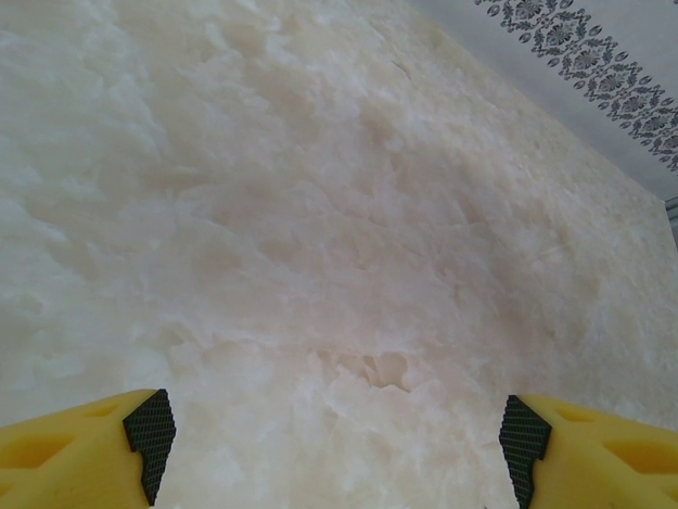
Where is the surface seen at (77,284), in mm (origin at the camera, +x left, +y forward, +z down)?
(134, 215, 16)

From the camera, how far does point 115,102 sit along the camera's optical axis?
260 mm

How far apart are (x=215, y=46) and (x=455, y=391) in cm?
32.1

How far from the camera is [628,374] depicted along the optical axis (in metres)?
0.49

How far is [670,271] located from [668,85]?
279 millimetres

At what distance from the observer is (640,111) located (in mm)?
627

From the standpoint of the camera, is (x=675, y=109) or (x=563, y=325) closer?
(x=563, y=325)

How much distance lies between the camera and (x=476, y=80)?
524 mm

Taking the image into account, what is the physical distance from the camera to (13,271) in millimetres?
202

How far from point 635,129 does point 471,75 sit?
32.4 centimetres

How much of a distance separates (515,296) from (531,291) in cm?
2.9

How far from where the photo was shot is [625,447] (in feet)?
0.23

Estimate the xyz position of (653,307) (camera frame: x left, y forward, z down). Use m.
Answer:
(-0.433, 0.585, 0.073)

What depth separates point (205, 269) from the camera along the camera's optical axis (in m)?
0.26

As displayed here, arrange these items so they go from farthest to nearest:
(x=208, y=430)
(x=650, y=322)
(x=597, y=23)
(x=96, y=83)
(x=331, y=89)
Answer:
(x=650, y=322), (x=597, y=23), (x=331, y=89), (x=96, y=83), (x=208, y=430)

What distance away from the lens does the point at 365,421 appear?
279 millimetres

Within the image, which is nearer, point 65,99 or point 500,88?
point 65,99

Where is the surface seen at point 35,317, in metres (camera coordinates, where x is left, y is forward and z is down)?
(0.145, 0.200, 0.030)

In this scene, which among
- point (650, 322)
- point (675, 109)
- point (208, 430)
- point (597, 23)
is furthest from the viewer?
point (675, 109)

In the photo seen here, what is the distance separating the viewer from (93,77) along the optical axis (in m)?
0.26

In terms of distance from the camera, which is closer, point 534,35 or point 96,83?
point 96,83

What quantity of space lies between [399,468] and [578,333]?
0.29m

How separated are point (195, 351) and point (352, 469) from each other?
0.12 metres
